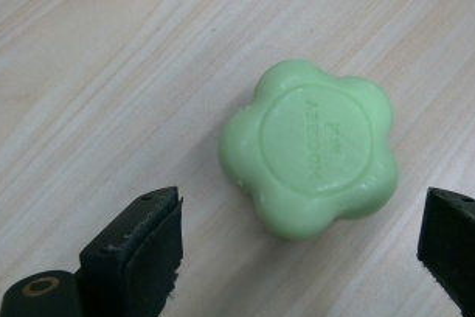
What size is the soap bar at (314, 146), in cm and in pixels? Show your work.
Real size ≈ 6.0 cm
Opposite edges: (262, 78), (366, 213)
Size in the image = √((366 − 262)² + (213 − 78)²) = 170 px
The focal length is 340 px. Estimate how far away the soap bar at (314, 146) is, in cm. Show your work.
Depth = focal length × real size / size in the image = 340 × 6.0 / 170 = 12.0 cm
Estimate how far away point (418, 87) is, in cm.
15.6
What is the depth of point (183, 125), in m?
0.147
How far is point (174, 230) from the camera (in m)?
0.086
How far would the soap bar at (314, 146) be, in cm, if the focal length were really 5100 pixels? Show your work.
Depth = focal length × real size / size in the image = 5100 × 6.0 / 170 = 180.0 cm
